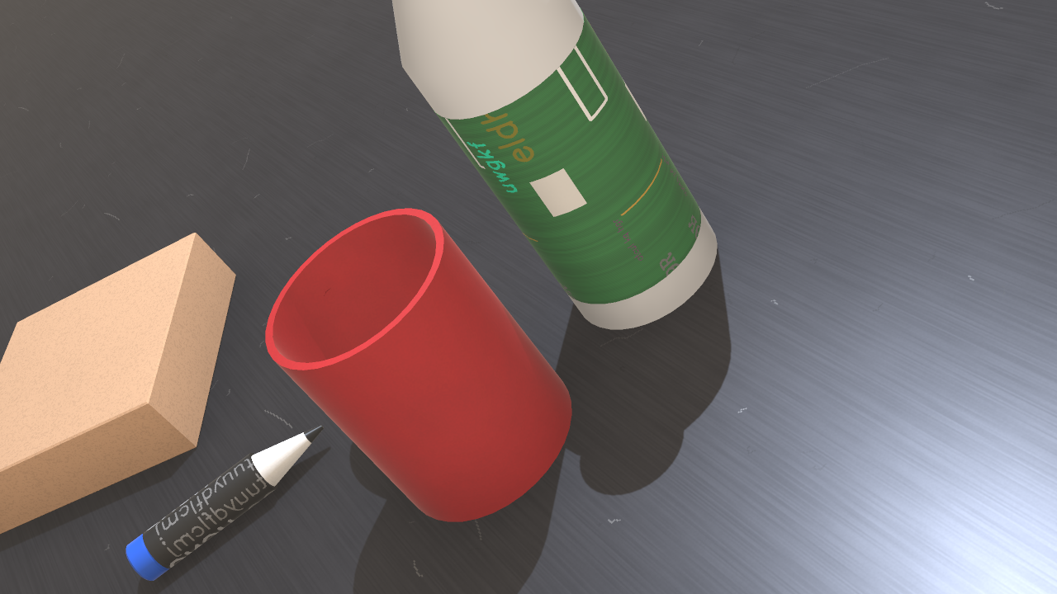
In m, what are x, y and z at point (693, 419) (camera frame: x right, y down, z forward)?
(0.056, 0.042, 0.433)

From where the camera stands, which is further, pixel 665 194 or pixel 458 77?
pixel 665 194

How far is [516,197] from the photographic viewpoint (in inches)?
17.52

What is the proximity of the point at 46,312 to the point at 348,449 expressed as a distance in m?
0.245

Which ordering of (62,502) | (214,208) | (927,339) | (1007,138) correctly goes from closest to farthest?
(927,339) → (1007,138) → (62,502) → (214,208)

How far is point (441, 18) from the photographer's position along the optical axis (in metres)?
0.402

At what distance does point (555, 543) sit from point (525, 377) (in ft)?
0.189

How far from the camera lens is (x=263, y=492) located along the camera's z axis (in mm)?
518

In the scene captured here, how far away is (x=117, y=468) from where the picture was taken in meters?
0.585

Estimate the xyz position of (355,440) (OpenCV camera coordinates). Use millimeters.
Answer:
(-60, 50, 441)

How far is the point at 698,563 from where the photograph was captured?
39.2 cm

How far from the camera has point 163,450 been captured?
0.578m

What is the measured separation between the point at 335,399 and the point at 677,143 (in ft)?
0.678

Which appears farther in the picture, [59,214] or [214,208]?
[59,214]

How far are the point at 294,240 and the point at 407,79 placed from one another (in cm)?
12.4

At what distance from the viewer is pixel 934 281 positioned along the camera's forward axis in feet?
1.378

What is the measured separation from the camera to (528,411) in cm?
44.3
